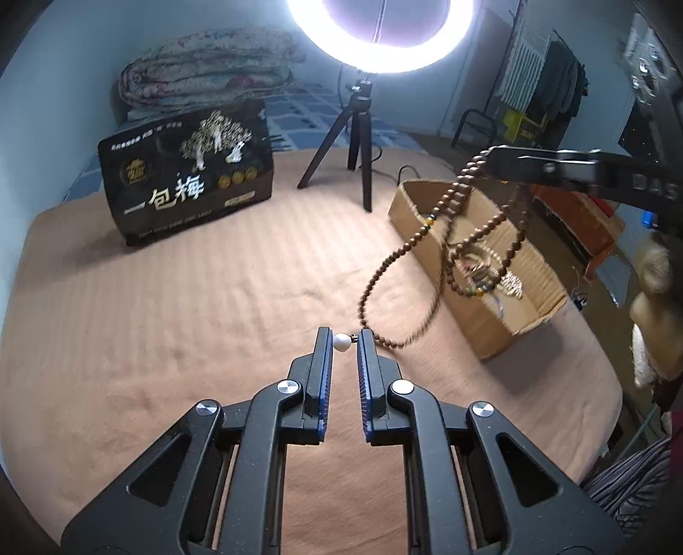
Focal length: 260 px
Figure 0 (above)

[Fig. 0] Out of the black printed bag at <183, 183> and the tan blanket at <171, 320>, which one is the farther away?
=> I think the black printed bag.
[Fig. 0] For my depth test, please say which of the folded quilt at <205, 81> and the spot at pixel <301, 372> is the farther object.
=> It would be the folded quilt at <205, 81>.
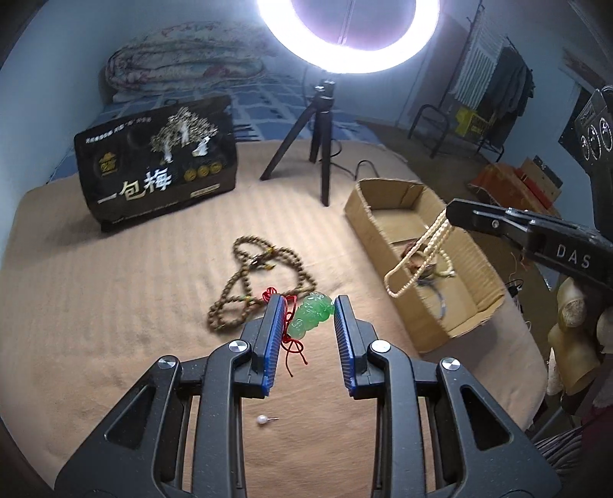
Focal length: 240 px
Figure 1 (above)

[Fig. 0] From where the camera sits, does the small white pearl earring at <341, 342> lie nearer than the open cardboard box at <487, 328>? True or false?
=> true
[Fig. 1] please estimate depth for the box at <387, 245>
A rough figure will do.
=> Maybe 0.28 metres.
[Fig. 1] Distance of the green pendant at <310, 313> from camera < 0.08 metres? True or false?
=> false
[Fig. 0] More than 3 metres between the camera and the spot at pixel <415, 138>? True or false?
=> false
